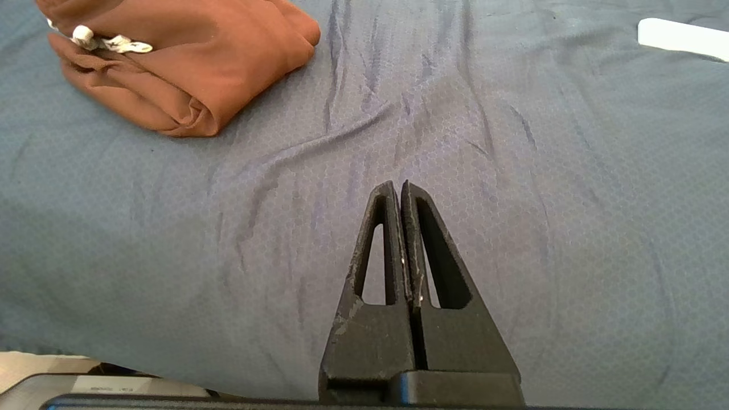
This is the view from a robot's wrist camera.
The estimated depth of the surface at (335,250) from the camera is 0.257 m.
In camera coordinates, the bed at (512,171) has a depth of 0.293 m.
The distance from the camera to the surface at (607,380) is 0.238 m.
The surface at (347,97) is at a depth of 0.354 m.
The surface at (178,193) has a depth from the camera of 0.278 m.
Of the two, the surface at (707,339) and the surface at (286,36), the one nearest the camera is the surface at (707,339).
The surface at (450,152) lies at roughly 0.308 m from the camera.
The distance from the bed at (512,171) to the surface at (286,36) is 0.249 m.
